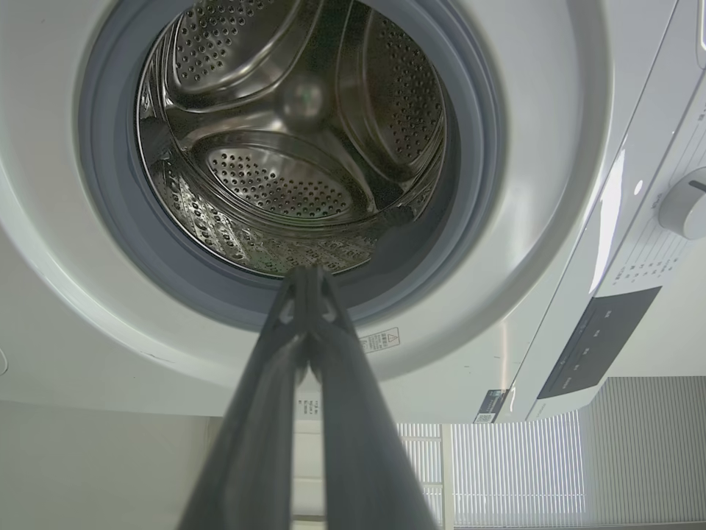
Q: What's the range from the camera to the spot at (560, 199) (mm)?
A: 318 mm
Q: Is it the spot at (507, 36) or the spot at (576, 268) that's farther from the camera?
A: the spot at (576, 268)
Q: depth of the spot at (635, 268)
Give it in mm.
A: 358 mm
Q: Camera-wise, the spot at (106, 125) or the spot at (346, 167), which is closer?
A: the spot at (106, 125)
Q: How far off is the spot at (12, 57) from whoever took this picture (mm)?
A: 235 mm
Q: Could you tell me how far apart the spot at (560, 199) and the spot at (635, 268) really are (mm)?
A: 113 mm
Q: Find the distance between the spot at (576, 268) and the spot at (507, 36). Give it in mm.
A: 206 mm
Q: Let me check the distance from the spot at (106, 125) to the spot at (12, 57). Give it in mm.
A: 79 mm
